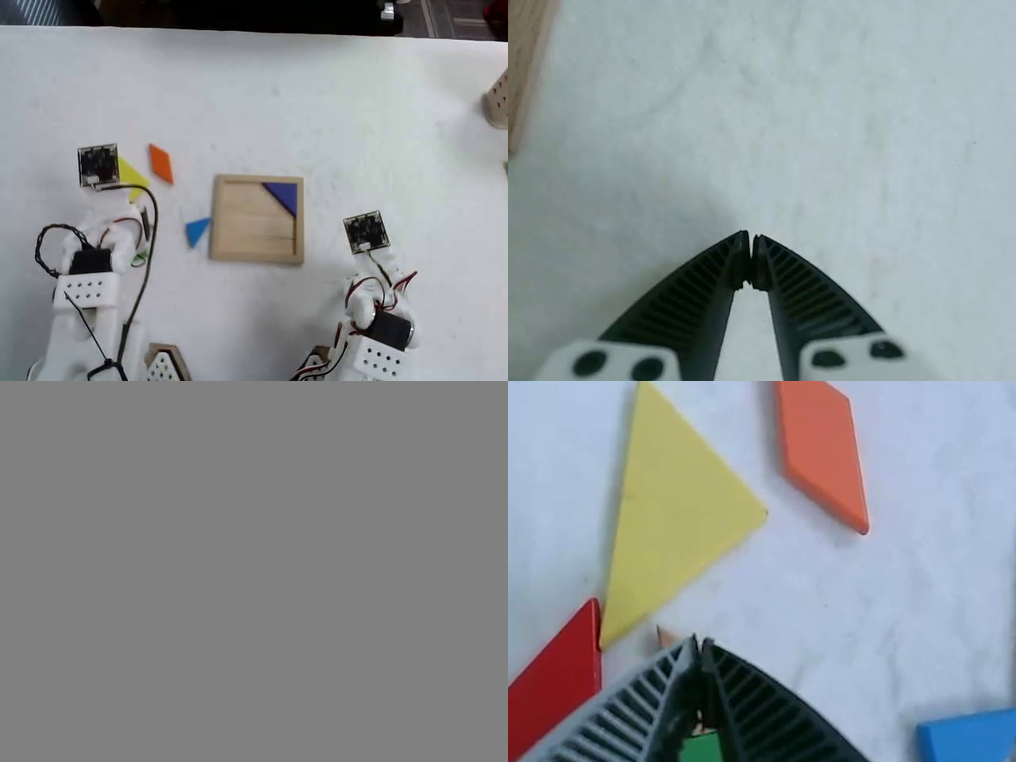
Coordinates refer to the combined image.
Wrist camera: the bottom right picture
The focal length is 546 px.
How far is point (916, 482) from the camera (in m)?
0.182
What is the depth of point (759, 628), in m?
0.167
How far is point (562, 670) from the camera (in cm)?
15.3
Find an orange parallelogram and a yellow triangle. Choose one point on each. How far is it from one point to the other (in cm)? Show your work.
Orange parallelogram: at (817, 438), depth ≈ 17.8 cm
Yellow triangle: at (668, 510), depth ≈ 16.8 cm
Gap across the image ≈ 5.3 cm
Depth gap = 17.8 - 16.8 = 1.0 cm
Distance = √(gap across the image² + depth gap²) = √(5.3² + 1.0²) = 5.4 cm
